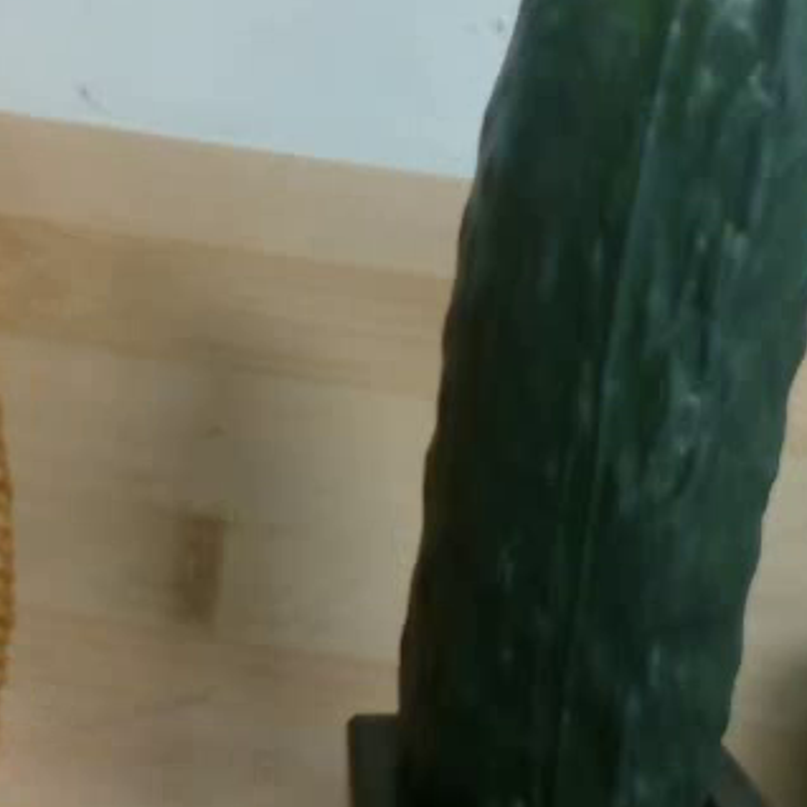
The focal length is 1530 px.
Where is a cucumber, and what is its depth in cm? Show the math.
Pixel: (625, 333)
Endpoints: (437, 422), (769, 482)
Size in the image = sqrt((769 - 437)^2 + (482 - 422)^2) = 337 px
True size: about 3.0 cm
Distance from the camera = focal length * true size / size in the image = 1530 * 3.0 / 337 = 13.6 cm
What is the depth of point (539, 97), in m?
0.13
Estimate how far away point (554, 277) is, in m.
0.13
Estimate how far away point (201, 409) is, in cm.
27.4
